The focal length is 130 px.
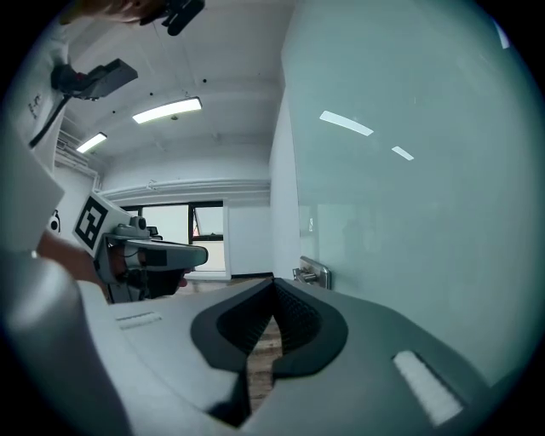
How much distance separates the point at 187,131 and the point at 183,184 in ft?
4.163

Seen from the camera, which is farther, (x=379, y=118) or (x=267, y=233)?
(x=267, y=233)

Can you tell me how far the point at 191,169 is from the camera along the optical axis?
2.580 metres

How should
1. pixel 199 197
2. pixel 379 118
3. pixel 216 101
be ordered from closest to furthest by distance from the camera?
pixel 379 118 < pixel 216 101 < pixel 199 197

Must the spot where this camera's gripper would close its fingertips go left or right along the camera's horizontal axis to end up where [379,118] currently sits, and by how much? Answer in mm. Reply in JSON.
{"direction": "right", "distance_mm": 174}

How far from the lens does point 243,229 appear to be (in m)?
2.651

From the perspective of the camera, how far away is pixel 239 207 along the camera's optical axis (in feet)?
8.767

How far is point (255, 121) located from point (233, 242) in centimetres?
260.3

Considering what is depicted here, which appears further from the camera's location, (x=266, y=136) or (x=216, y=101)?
(x=266, y=136)

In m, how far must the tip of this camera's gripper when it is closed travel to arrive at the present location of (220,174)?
2.965

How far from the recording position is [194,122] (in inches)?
83.72

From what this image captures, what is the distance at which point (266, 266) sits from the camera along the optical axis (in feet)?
8.559

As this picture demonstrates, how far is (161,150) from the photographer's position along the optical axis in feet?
8.306

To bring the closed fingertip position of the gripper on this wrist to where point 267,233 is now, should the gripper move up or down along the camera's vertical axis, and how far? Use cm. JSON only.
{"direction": "down", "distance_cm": 31.9}

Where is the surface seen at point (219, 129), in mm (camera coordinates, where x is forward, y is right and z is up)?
(2430, -1239, 1952)

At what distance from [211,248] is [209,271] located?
553 millimetres

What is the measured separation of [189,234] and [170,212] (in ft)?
2.599

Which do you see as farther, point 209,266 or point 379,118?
point 209,266

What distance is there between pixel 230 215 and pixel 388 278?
9.013ft

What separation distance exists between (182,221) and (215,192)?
1162 millimetres

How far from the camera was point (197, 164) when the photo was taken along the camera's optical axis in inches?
102.47

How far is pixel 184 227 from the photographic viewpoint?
275.8 centimetres

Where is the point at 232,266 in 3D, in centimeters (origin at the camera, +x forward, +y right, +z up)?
(257.5, -89.1, -107.1)

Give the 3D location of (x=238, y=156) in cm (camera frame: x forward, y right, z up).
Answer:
(270.7, -81.0, 135.7)

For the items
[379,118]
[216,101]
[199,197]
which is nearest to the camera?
[379,118]

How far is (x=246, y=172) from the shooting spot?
267.8cm

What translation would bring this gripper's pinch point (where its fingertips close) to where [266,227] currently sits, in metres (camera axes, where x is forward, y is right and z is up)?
(2.572, -0.171, -0.194)
